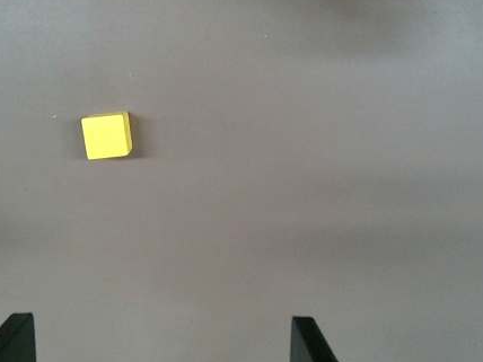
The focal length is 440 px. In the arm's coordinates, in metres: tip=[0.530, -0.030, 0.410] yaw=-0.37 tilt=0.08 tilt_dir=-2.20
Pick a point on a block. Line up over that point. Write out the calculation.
Block: pixel (106, 132)
Spot straight below the gripper: (190, 153)
Offset right in the image: about -0.097 m
Offset up in the image: about 0.034 m
Image right, in the arm's axes = (cos(yaw), sin(yaw)) = (cos(-0.37), sin(-0.37)) = (0.932, -0.362)
Image up, in the arm's axes = (-sin(yaw), cos(yaw)) = (0.362, 0.932)
Move = offset right * image right + offset up * image up = -0.097 * (0.932, -0.362) + 0.034 * (0.362, 0.932) = (-0.078, 0.067) m
Goal = tip + move = (0.530, -0.030) + (-0.078, 0.067) = (0.452, 0.037) m
Length of the move = sqrt((-0.078)^2 + 0.067^2) = 0.103 m
Lined up before the move (within 0.02 m)? 0.103 >= 0.02, so no
